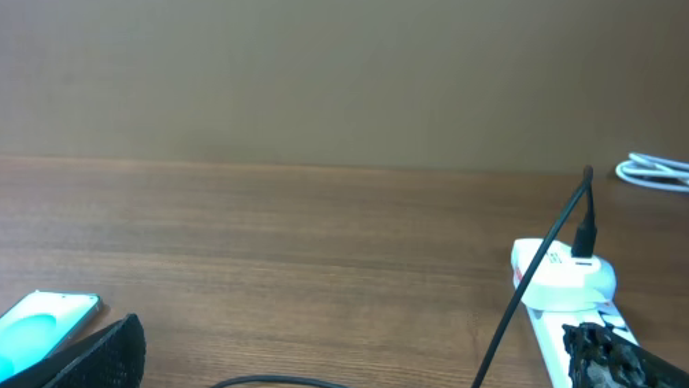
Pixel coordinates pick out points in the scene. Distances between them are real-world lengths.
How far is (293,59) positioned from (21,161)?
0.445 metres

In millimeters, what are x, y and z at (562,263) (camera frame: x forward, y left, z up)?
(331, -165, -53)

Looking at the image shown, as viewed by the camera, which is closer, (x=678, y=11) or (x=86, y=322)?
(x=86, y=322)

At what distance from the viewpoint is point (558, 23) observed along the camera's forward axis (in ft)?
1.762

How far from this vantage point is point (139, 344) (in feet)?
0.313

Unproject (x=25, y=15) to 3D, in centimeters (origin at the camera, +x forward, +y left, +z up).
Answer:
(59.9, 42.9, 24.0)

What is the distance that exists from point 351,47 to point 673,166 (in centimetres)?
46.9

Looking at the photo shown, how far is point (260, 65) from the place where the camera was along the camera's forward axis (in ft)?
1.968

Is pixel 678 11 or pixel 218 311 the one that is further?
pixel 678 11

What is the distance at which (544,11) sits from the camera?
532mm

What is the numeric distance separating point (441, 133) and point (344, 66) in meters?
0.164

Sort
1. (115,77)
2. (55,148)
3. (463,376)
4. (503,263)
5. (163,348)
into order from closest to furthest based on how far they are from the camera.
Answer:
(463,376) → (163,348) → (503,263) → (115,77) → (55,148)

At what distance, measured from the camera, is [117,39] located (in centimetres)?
60.3

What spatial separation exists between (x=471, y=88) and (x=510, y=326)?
1.120 feet

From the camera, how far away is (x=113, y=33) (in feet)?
1.967

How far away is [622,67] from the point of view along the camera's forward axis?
553 millimetres

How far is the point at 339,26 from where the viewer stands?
0.567 metres

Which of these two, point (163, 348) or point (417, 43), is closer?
point (163, 348)

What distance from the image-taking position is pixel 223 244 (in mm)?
467

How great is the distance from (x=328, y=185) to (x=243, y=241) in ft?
0.530

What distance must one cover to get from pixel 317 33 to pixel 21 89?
0.443m

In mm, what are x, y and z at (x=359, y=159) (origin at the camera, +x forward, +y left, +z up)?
(651, -23, 50)

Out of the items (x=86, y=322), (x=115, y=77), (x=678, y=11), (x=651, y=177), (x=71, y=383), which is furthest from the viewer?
(x=115, y=77)
